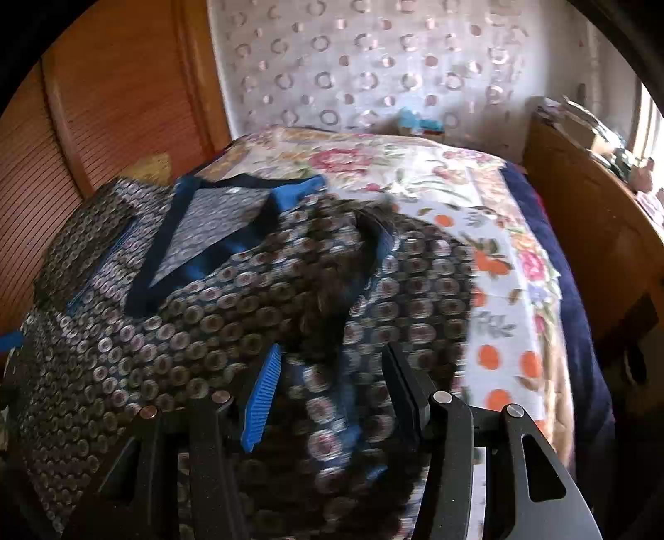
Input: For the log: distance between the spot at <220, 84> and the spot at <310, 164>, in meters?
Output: roughly 1.56 m
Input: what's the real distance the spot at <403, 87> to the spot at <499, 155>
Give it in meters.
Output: roughly 0.88 m
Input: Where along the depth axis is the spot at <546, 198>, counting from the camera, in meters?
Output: roughly 1.14 m
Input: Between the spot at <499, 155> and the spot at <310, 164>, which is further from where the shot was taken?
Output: the spot at <499, 155>
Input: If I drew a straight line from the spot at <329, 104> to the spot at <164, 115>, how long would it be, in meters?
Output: roughly 1.27 m
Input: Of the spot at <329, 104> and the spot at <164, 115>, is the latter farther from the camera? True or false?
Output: false
